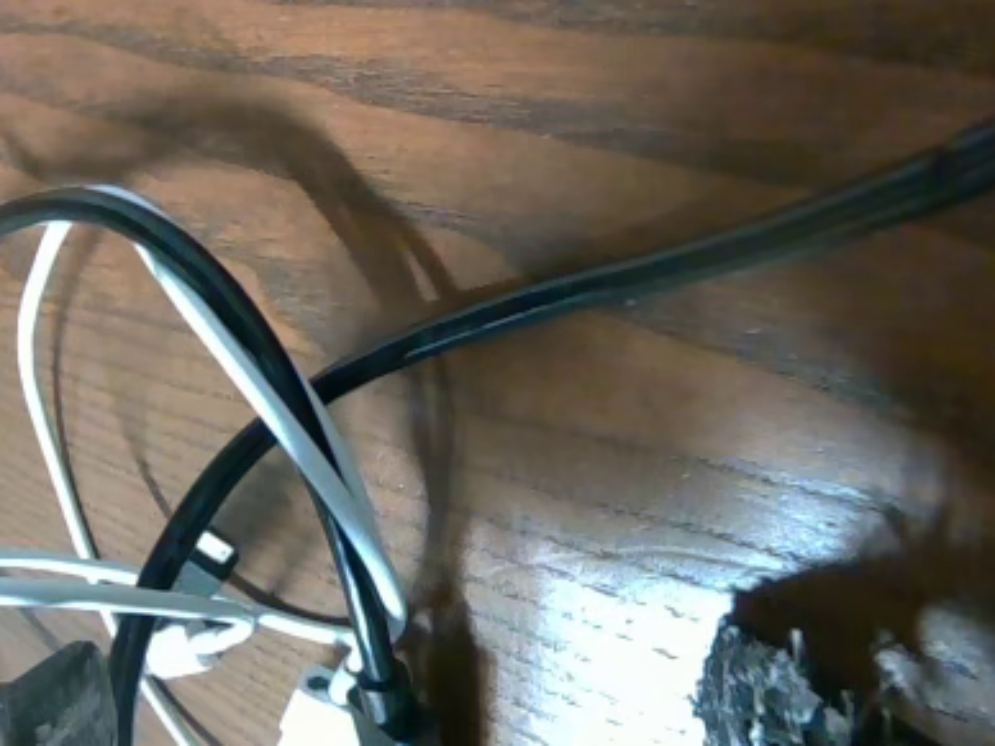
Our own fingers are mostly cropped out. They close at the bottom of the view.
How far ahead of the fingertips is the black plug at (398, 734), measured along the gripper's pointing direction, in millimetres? around 17 mm
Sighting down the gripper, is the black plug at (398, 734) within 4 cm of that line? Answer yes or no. yes
